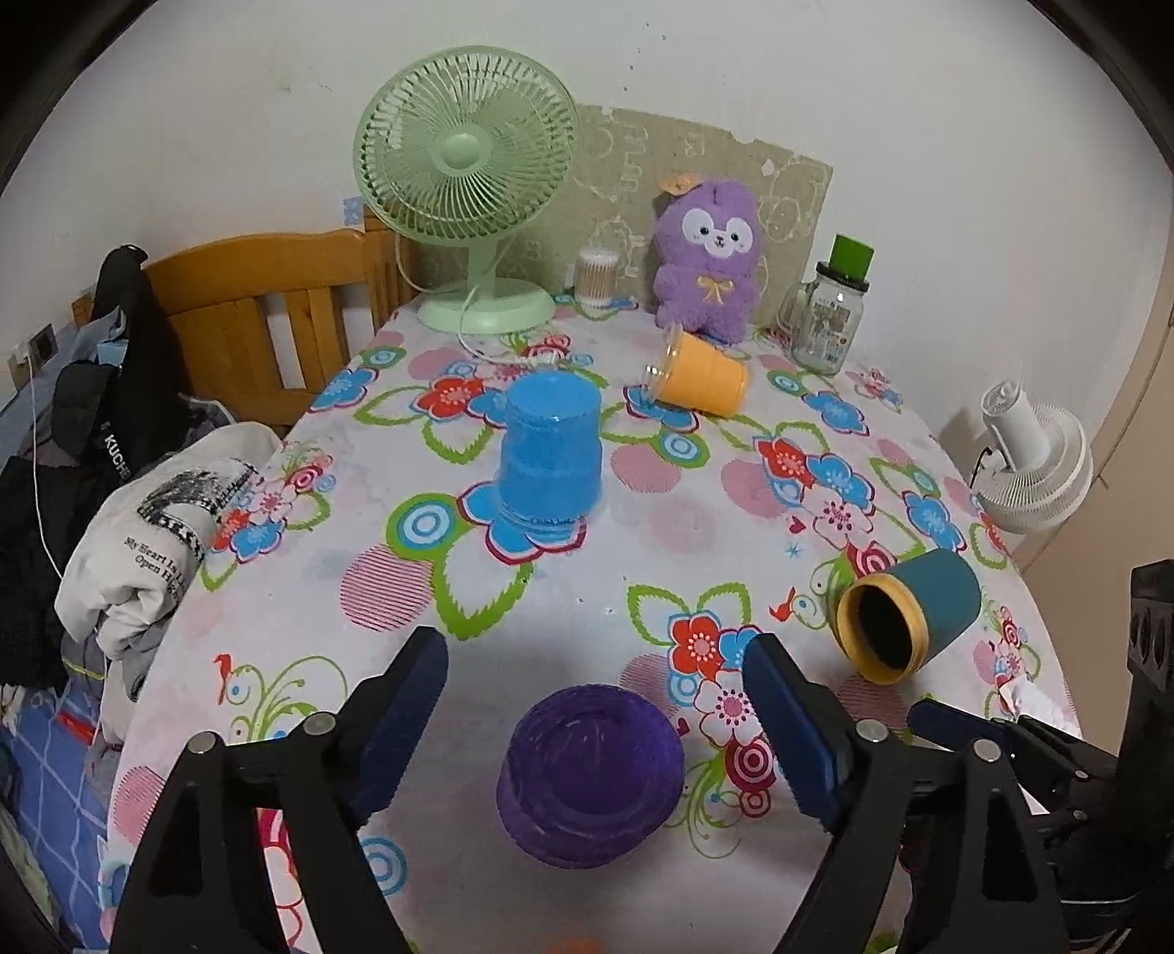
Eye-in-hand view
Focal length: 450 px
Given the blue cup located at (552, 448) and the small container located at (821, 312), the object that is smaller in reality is the blue cup.
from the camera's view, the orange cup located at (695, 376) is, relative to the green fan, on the right.
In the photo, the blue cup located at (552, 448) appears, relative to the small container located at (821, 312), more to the left.
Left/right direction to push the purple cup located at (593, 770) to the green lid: right.
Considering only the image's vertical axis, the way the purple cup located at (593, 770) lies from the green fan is down.
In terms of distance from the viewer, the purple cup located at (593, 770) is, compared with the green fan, closer.
